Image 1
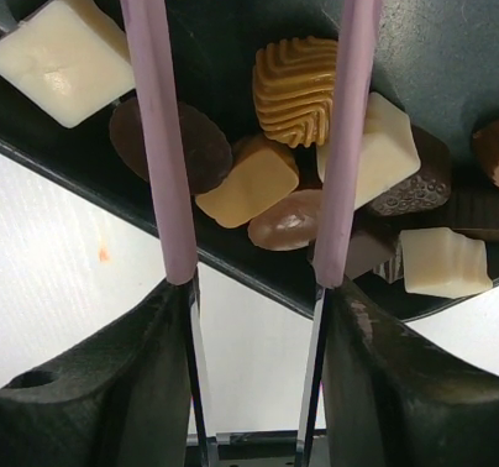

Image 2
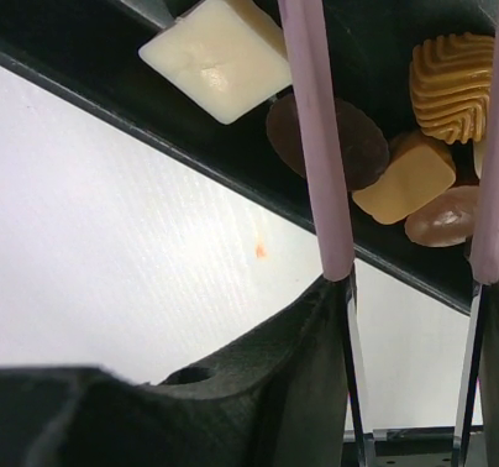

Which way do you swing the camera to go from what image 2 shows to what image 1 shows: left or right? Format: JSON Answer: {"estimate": "right"}
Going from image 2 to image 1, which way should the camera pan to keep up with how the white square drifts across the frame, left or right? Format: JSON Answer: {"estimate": "left"}
